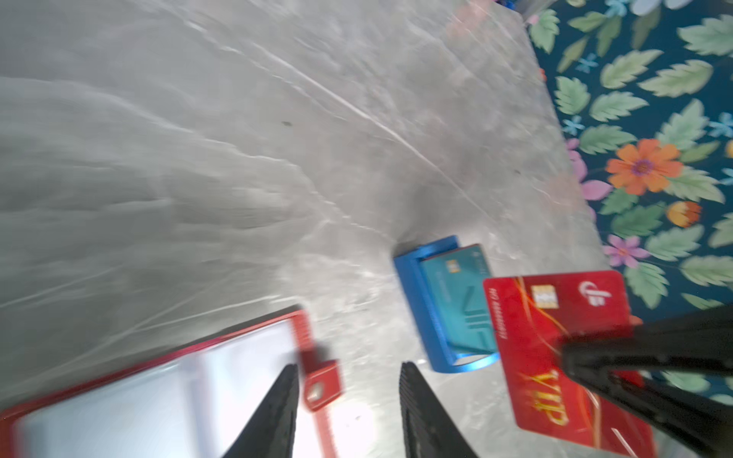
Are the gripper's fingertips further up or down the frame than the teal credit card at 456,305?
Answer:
Down.
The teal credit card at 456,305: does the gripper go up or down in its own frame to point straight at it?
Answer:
down
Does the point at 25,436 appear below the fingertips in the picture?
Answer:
Yes.
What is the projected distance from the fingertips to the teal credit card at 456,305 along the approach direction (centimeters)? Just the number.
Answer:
10.6
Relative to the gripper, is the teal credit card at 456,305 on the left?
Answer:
No.
